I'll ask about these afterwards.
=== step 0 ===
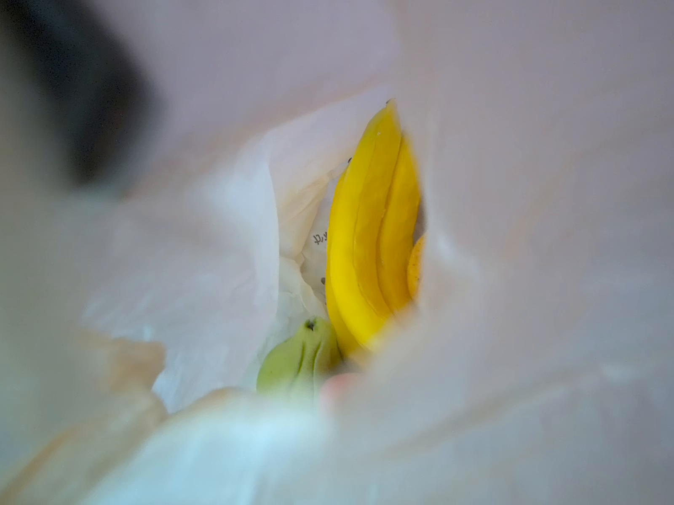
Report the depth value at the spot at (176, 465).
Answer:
Somewhere near 70 mm.
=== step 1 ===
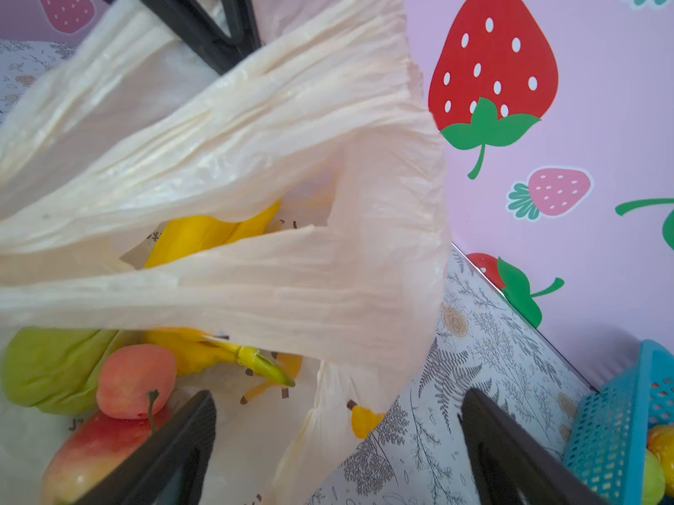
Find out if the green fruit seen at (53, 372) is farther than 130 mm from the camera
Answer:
yep
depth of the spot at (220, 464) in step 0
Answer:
I'd say 73 mm.
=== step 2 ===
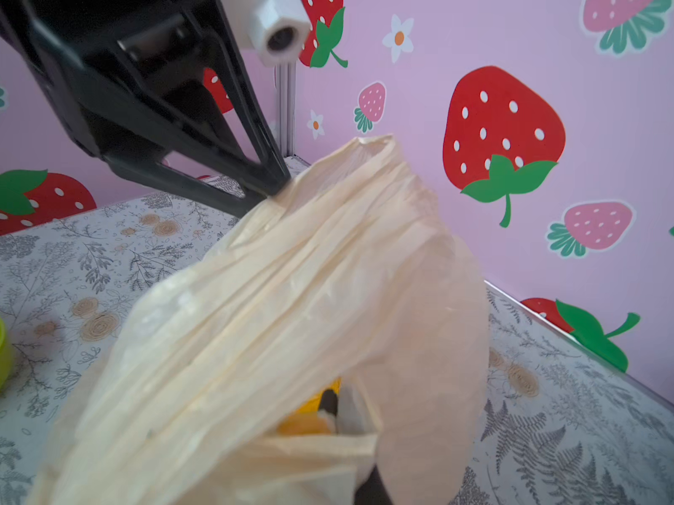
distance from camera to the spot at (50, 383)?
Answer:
Looks like 298 mm.
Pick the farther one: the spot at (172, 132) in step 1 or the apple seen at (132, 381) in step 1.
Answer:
The apple seen at (132, 381) in step 1 is the farther one.
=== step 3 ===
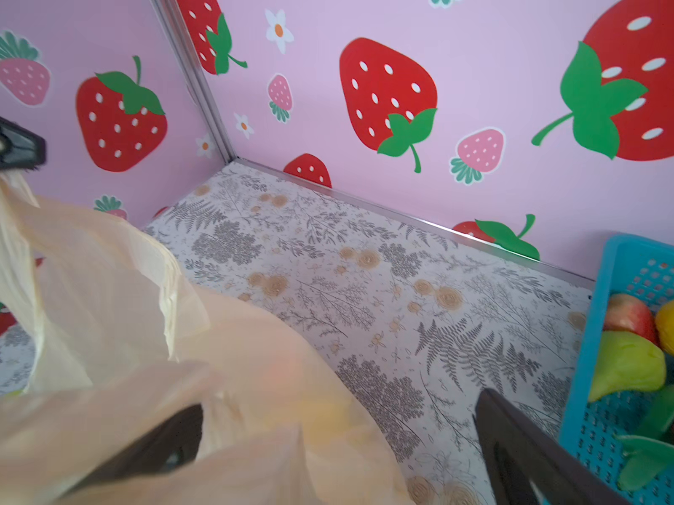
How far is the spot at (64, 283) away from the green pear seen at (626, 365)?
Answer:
534 mm
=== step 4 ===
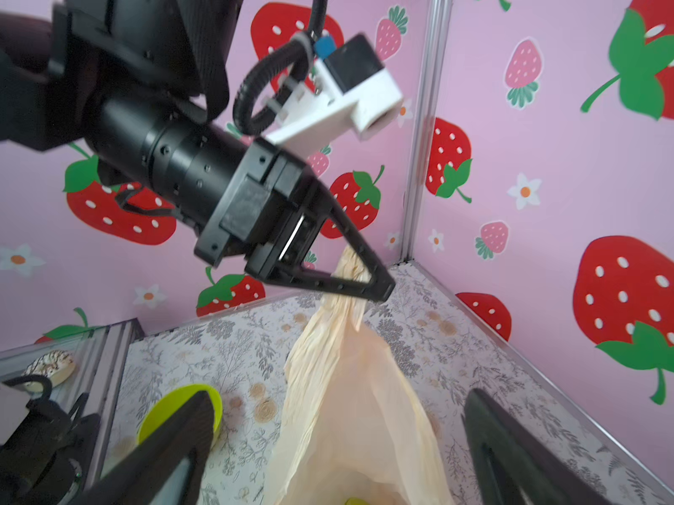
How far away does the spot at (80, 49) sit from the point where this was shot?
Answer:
Its depth is about 146 mm.
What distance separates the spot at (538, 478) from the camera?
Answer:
Depth: 61 mm.
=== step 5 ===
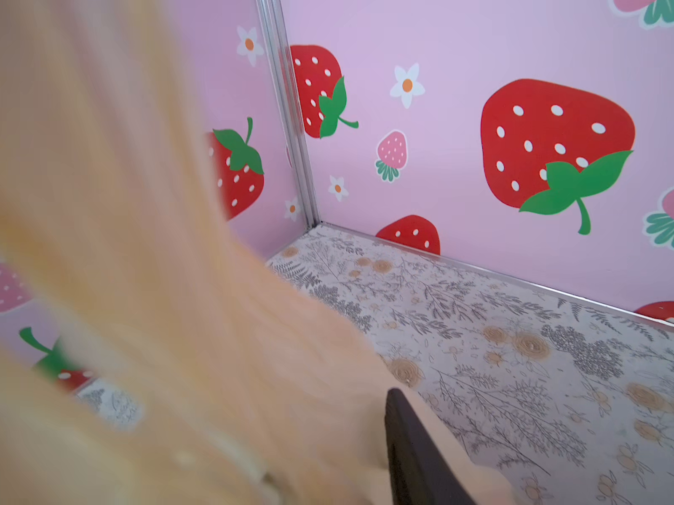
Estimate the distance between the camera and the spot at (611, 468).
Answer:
About 261 mm from the camera.
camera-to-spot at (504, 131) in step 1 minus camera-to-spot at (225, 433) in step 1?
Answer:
171 mm behind.
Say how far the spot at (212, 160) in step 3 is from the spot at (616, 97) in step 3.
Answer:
Best guess: 836 mm.
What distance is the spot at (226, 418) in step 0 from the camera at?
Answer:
It's roughly 81 mm from the lens.
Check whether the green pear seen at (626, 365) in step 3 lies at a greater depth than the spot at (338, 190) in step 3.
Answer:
nope
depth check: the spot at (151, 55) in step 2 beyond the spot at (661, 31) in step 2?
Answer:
nope
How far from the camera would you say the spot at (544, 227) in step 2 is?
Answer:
420 mm, roughly.
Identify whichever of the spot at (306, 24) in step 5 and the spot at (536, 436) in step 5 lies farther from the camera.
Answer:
The farther one is the spot at (306, 24) in step 5.
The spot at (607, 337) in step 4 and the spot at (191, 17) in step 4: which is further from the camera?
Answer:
the spot at (607, 337) in step 4
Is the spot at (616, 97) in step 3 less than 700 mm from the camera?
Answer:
yep
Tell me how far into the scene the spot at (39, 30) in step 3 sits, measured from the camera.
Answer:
Around 464 mm.
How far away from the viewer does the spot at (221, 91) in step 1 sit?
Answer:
Somewhere near 81 mm.
